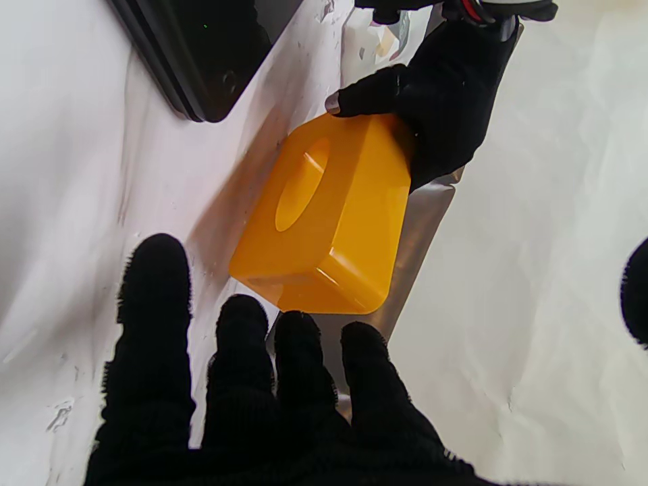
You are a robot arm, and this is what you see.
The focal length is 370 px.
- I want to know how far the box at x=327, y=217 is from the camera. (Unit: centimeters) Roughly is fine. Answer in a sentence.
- The depth is 23 cm.
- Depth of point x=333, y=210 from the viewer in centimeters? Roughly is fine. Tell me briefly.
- Somewhere near 23 cm.
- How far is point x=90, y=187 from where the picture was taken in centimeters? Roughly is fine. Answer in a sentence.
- The camera is 16 cm from point x=90, y=187.
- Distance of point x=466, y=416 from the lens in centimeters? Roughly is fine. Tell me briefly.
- About 53 cm.
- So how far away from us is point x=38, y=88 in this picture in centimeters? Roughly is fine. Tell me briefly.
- Depth: 12 cm.
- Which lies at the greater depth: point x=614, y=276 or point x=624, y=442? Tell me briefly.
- Farther: point x=614, y=276
